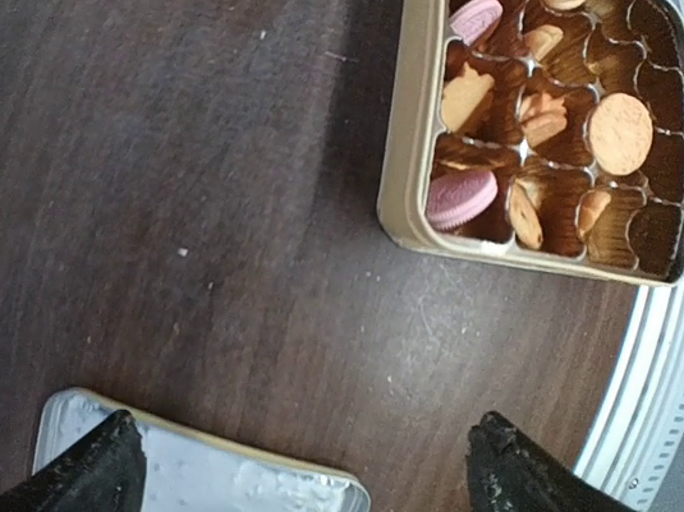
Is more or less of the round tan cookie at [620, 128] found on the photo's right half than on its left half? more
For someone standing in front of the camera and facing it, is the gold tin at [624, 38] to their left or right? left
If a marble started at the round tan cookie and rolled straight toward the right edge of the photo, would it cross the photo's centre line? no
